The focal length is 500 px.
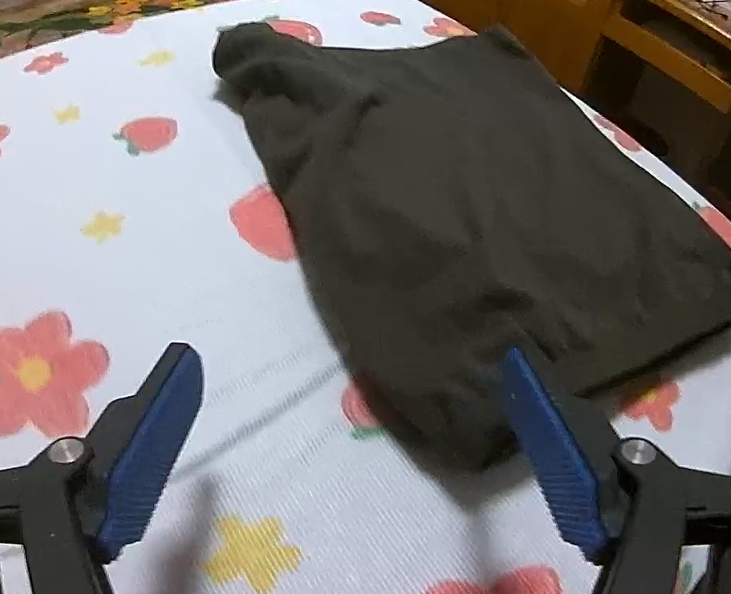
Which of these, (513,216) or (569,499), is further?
(513,216)

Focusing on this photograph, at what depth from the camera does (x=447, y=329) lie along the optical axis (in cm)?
16.0

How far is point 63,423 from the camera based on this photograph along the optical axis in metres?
0.136

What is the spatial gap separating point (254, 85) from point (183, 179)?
6.5 centimetres

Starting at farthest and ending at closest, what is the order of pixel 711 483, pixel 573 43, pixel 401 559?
pixel 573 43
pixel 401 559
pixel 711 483

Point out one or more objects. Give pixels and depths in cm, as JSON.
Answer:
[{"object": "flowered sheet", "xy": [59, 187], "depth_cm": 19.6}, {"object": "dark pants", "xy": [468, 202], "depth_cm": 19.6}]

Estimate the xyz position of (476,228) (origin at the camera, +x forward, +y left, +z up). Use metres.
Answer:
(0.184, -0.042, 0.025)

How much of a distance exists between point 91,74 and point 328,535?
0.949 feet

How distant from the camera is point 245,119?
235mm

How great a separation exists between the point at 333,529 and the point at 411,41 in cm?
33.3

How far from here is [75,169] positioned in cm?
20.5

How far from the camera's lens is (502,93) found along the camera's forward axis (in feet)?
0.926

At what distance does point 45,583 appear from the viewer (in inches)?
1.88

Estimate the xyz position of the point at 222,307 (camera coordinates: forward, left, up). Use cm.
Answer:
(17.4, 5.1, -0.4)

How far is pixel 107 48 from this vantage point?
0.277 m

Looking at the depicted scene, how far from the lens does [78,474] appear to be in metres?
0.069

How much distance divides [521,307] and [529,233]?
4.8cm

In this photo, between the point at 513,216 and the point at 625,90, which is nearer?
the point at 513,216
